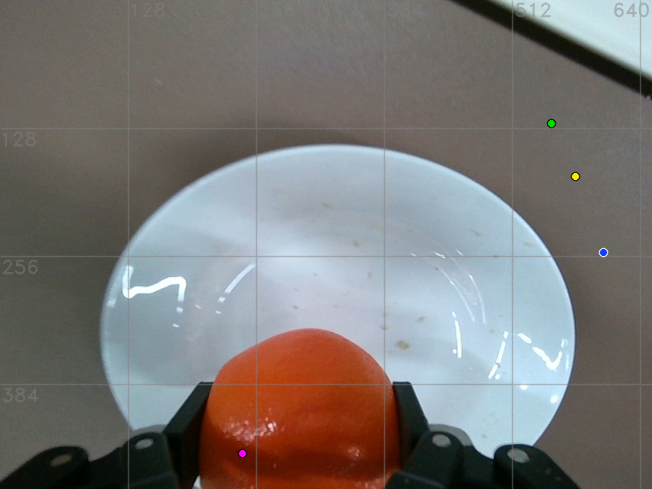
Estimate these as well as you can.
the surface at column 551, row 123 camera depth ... 17.4 centimeters
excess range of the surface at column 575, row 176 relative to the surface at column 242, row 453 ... 6.9 centimeters
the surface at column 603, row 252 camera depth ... 19.8 centimeters
